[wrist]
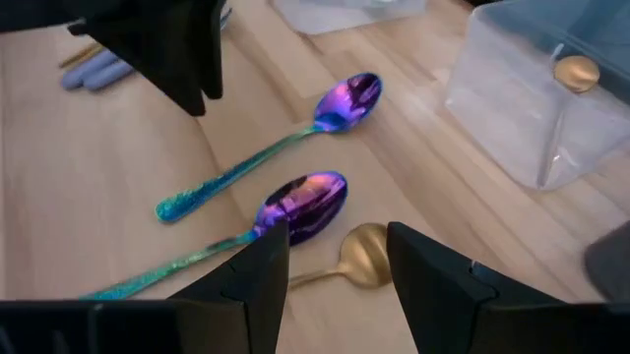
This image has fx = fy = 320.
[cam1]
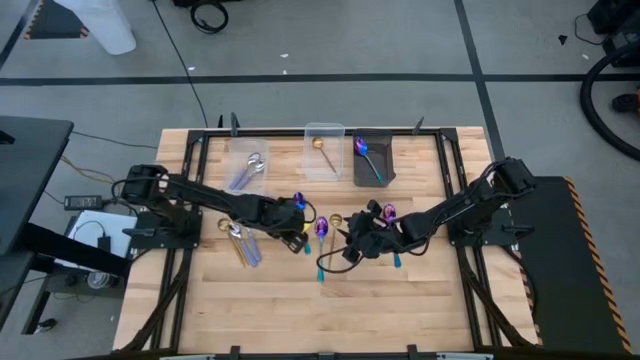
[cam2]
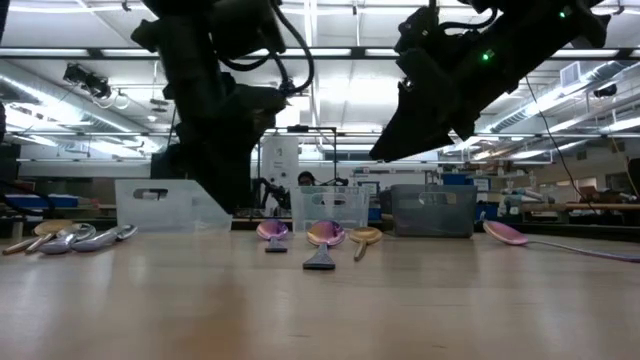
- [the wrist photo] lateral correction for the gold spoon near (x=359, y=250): Right.
